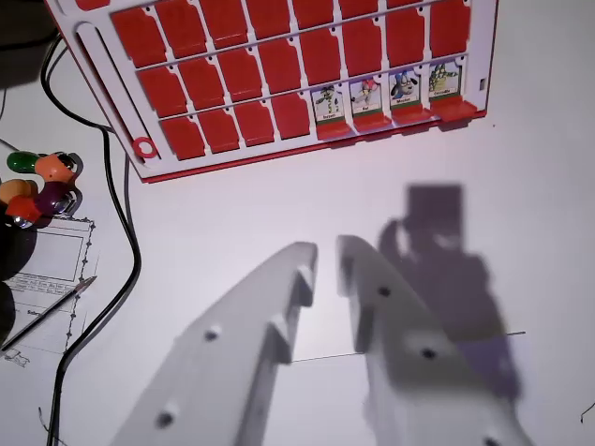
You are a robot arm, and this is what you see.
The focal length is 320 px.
| measured depth of the red board near (x=278, y=64) | 9.6 in. |
| depth to the white table near (x=522, y=185) | 10.5 in. |
